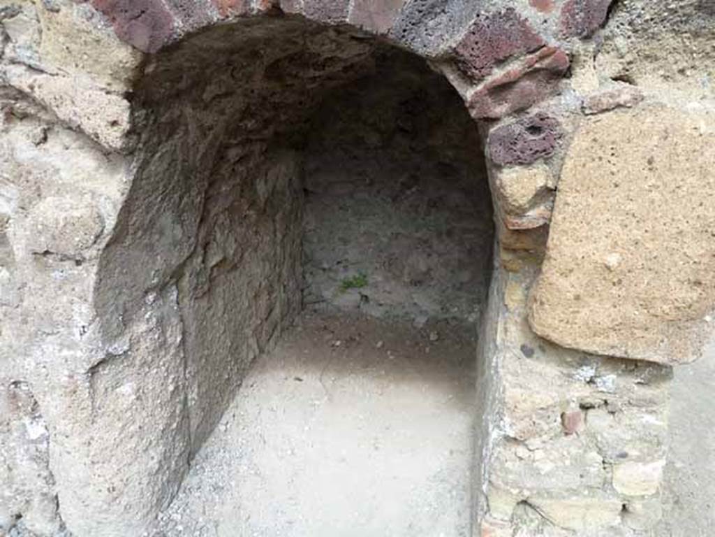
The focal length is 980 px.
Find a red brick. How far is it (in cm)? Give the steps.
Pixel: (519, 85)
Edge pixels: (470, 113), (568, 57)
Size in pixels = √((568 − 470)² + (113 − 57)²) = 113 px
Physical size ≈ 16.0 cm
Distance = focal length × physical size ÷ size in pixels = 980 × 16.0 ÷ 113 = 138.8 cm
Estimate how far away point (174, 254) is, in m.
1.80
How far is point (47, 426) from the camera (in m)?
1.71
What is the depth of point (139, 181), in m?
1.61
